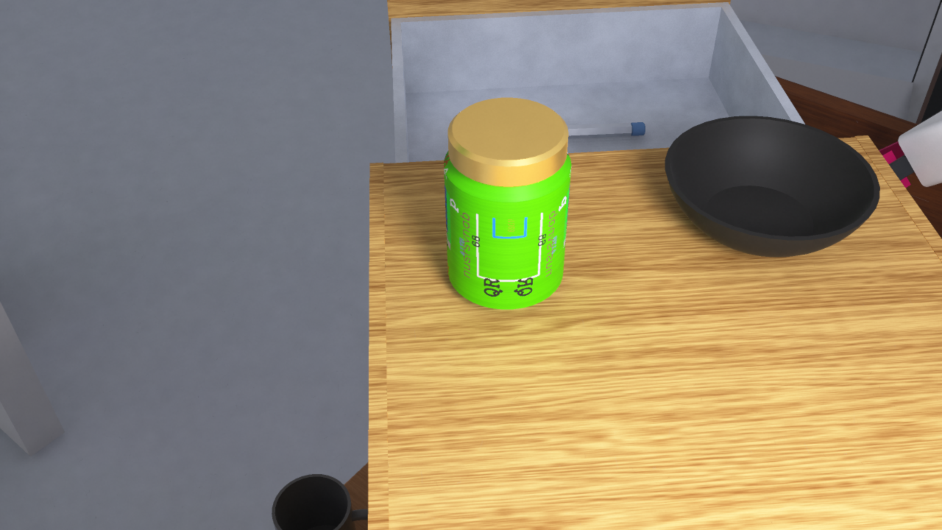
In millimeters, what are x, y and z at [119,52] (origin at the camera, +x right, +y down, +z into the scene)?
(-1269, -767, 3315)

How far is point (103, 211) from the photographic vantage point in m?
2.629

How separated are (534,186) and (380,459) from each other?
0.459 feet

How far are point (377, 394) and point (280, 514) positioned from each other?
0.494 m

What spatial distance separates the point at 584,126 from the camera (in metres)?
0.743

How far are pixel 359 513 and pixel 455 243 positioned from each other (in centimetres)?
48.5

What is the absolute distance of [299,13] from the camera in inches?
138.76

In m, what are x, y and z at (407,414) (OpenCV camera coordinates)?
(-0.029, 0.068, 0.421)

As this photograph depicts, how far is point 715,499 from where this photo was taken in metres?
0.385

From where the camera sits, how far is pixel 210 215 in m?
2.611

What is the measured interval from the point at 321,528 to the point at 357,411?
115.4cm

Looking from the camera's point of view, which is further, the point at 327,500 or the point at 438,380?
the point at 327,500

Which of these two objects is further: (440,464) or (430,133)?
(430,133)

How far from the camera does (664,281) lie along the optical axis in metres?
0.484

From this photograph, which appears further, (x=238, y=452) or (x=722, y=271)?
(x=238, y=452)

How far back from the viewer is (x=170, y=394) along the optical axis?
2120mm

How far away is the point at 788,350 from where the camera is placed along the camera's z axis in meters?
0.447
